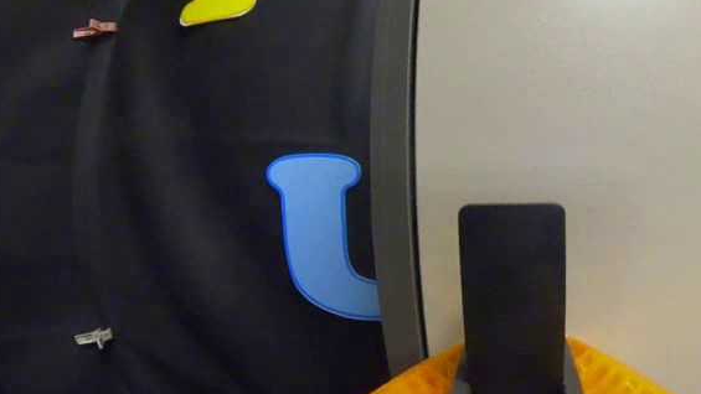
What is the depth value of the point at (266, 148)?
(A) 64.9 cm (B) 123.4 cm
A

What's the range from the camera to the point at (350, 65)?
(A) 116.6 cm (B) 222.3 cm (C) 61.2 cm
C

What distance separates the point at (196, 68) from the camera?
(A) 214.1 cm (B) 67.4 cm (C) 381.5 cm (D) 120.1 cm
B

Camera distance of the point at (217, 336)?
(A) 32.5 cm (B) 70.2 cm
B

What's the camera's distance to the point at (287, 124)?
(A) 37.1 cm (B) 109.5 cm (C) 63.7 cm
C

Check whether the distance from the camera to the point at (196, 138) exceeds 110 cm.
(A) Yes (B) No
B

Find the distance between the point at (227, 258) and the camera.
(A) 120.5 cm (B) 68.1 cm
B

